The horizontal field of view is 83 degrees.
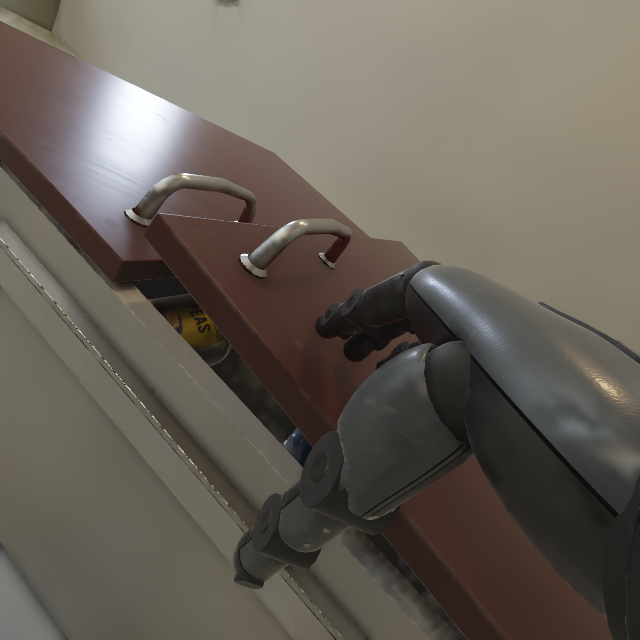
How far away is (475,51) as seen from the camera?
1087 millimetres

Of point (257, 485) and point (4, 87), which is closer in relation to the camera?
point (257, 485)

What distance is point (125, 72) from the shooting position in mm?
1605

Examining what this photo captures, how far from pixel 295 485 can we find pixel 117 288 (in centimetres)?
17.7

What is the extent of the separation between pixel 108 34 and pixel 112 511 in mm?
2096

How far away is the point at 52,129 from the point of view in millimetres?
285

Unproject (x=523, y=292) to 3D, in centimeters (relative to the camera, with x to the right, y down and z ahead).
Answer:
(64.5, -8.7, 114.8)

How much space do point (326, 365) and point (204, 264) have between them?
0.090 meters

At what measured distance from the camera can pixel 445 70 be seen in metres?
1.126

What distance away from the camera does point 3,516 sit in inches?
12.98

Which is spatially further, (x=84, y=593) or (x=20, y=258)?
(x=84, y=593)

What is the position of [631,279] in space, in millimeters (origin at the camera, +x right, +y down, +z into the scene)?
(890, -116, 1036)

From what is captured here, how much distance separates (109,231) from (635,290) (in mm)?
1313

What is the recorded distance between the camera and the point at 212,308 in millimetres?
196

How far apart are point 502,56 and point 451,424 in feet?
4.467

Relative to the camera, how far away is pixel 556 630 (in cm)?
19.7

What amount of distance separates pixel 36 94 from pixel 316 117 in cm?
115.3

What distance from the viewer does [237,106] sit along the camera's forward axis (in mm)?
1422

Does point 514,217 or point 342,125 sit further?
point 342,125

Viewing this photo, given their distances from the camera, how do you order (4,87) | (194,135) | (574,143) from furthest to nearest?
(574,143) → (194,135) → (4,87)

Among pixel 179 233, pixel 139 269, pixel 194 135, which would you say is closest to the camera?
pixel 179 233

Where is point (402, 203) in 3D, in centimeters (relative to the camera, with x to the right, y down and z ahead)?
(28.3, -40.0, 124.4)

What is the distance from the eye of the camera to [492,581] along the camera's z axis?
186 millimetres
